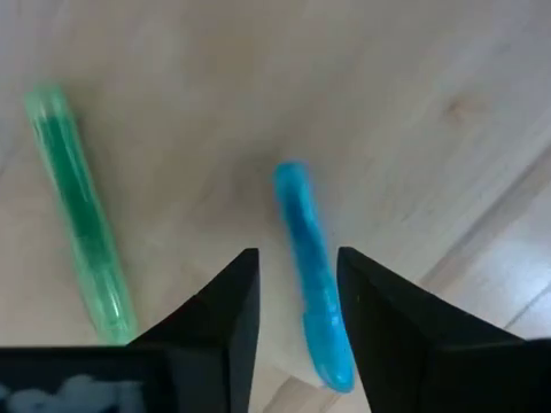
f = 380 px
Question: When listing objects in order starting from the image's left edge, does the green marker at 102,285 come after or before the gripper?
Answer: before

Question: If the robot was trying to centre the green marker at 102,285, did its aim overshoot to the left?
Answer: no

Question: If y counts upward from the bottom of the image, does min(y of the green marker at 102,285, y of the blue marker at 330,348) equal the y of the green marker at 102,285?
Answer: no

